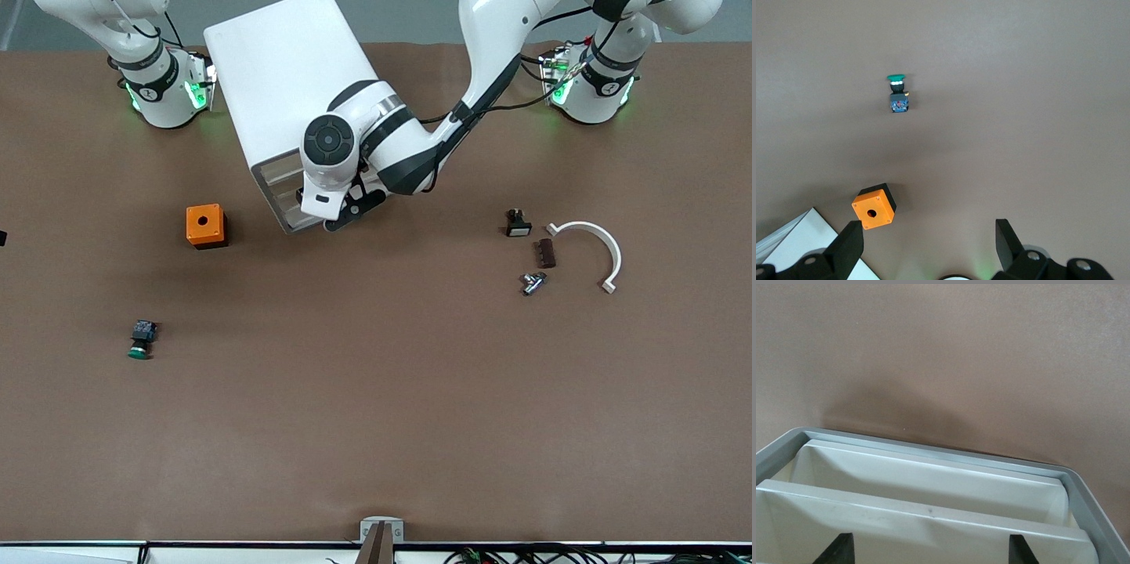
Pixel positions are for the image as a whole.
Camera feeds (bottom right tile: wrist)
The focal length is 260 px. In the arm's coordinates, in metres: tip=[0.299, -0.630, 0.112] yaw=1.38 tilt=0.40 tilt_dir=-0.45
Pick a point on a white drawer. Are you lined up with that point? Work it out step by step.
White drawer: pixel (926, 518)
Where the gripper would land: (931, 549)
Offset right in the image ≈ -0.008 m
Offset up in the image ≈ 0.000 m
Image right, in the arm's axes = (cos(yaw), sin(yaw)) = (cos(1.38), sin(1.38)) = (0.190, 0.982)
Image up, in the arm's axes = (-sin(yaw), cos(yaw)) = (-0.982, 0.190)
Move = offset right × image right + offset up × image up = -0.008 × (0.190, 0.982) + 0.000 × (-0.982, 0.190) = (-0.002, -0.008) m
Target = tip + move = (0.299, -0.630) + (-0.002, -0.008) = (0.297, -0.638) m
Distance to move = √((-0.002)² + (-0.008)²) = 0.008 m
Lined up (within 0.02 m)? 0.008 < 0.02, so yes
